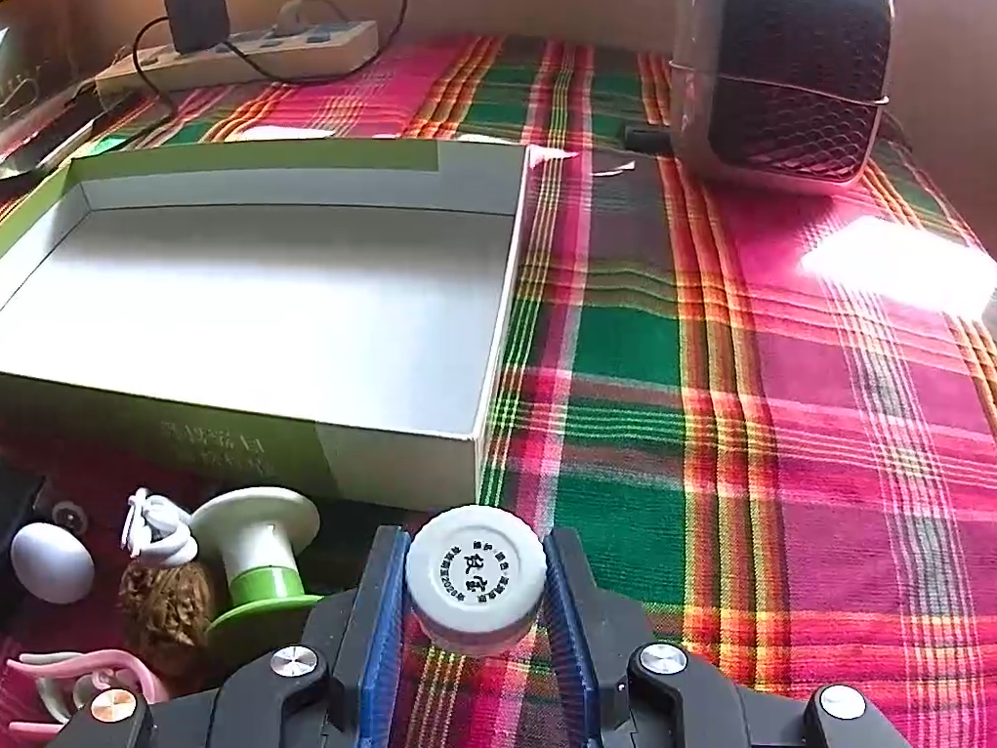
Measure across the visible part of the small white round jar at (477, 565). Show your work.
True span ~ 2.8 cm
Edges: (456, 651), (492, 507)
Span in pixels = sqrt((492 - 456)**2 + (651 - 507)**2) = 148 px
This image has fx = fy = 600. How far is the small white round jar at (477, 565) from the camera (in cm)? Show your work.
Distance = focal length * true span / span in pixels = 600 * 2.8 / 148 = 11.4 cm
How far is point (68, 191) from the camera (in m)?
0.255
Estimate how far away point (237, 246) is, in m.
0.242
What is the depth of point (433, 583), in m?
0.106
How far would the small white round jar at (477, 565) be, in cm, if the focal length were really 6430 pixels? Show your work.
Distance = focal length * true span / span in pixels = 6430 * 2.8 / 148 = 121.6 cm
